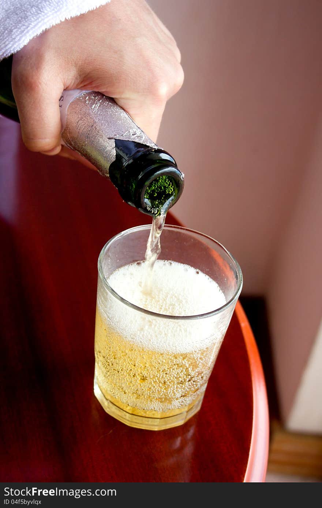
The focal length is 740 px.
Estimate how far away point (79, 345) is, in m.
0.465
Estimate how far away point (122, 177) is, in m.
0.390
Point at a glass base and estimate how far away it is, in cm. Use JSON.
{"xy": [147, 419], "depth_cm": 42.0}
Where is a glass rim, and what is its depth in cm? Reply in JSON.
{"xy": [156, 313], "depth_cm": 36.9}
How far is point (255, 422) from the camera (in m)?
0.439
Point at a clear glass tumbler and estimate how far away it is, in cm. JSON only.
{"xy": [170, 341], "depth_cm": 38.2}
